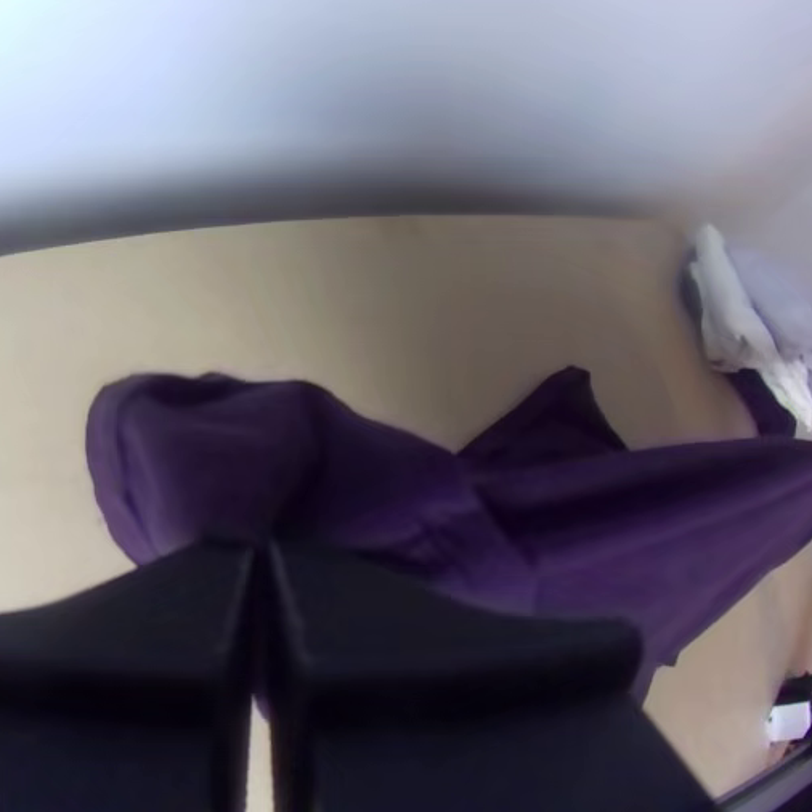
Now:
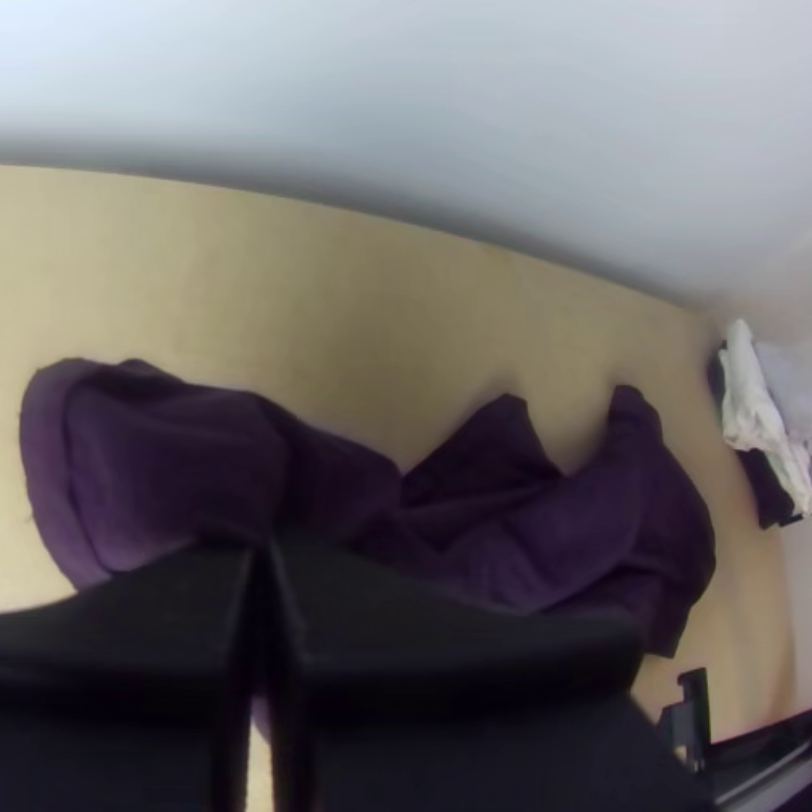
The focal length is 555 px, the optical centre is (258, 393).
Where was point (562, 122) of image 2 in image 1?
[453, 46]
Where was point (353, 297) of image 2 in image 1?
[204, 346]
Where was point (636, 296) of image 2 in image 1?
[582, 223]
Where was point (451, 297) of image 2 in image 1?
[338, 304]
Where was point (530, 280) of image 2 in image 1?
[444, 245]
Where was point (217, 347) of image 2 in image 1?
[41, 465]
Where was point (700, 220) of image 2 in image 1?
[644, 120]
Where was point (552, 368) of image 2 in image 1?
[483, 354]
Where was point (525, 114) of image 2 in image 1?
[403, 47]
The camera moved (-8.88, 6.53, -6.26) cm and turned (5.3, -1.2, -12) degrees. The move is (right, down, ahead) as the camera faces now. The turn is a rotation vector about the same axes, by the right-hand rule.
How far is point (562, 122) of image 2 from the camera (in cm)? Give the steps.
Match in image 1: (453, 46)
Lens distortion: too large to triangulate
Depth ≈ 46.1 cm
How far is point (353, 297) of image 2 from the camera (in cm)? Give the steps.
Match in image 1: (204, 346)
Lens distortion: small
With the camera's turn undone = (204, 346) rotated by (-5.3, 1.2, 12) degrees = (221, 388)
Parallax in x = 221 - 353 = -132 px
Pixels from centre = 221 - 258 = -37 px
Depth = (focal length · move right - pixels from centre · move ahead) / parallax = (555 · (-8.88) - (-37) · (-6.26)) / (-132) = (-4928.4 - 231.62) / (-132) = -5160.02 / (-132) = 39.1 cm
